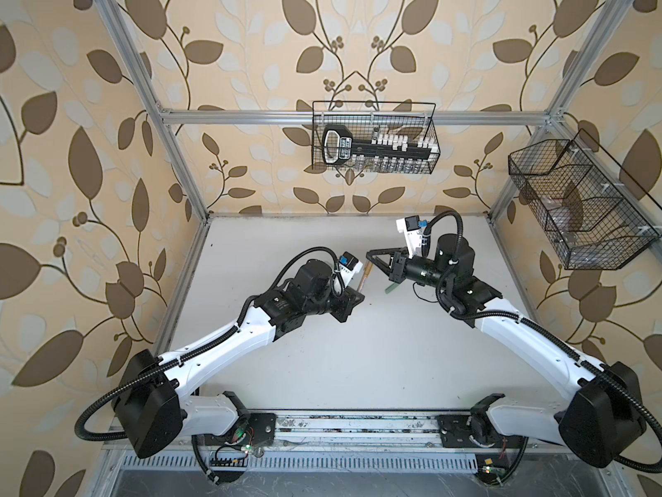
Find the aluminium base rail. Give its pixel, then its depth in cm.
(321, 441), 73.8 cm
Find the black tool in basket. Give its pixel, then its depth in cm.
(339, 148), 85.4 cm
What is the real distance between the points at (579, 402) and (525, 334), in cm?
11.1
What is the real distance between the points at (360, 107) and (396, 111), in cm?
11.4
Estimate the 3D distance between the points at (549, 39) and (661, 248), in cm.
57.5
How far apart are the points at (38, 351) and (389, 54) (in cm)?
102.9
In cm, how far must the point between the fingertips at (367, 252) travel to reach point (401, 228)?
10.8
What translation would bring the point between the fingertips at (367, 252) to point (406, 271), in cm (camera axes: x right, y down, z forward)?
7.7, 4.0, -6.8
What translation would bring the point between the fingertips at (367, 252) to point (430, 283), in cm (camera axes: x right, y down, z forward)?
12.3, 6.3, -9.0
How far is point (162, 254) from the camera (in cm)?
99.0
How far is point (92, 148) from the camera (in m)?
0.706
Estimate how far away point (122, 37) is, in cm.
76.6
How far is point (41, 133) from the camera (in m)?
0.582
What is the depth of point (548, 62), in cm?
82.1
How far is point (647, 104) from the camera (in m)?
0.665
